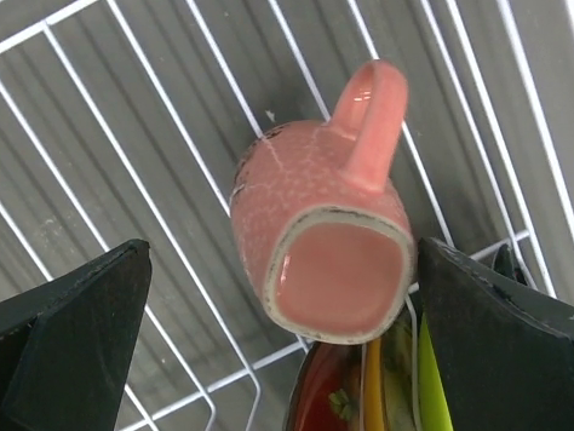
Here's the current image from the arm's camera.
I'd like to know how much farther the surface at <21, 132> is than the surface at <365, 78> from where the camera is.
by 4.8 cm
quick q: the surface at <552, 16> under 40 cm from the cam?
Yes.
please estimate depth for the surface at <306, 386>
The camera is 18.7 cm from the surface at <306, 386>.
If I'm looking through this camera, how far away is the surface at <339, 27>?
Roughly 22.1 cm.
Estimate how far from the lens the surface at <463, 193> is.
Depth: 25.7 cm.
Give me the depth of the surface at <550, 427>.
Roughly 7.6 cm.
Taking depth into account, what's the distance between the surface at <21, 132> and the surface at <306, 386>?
About 17.2 cm, straight-line.
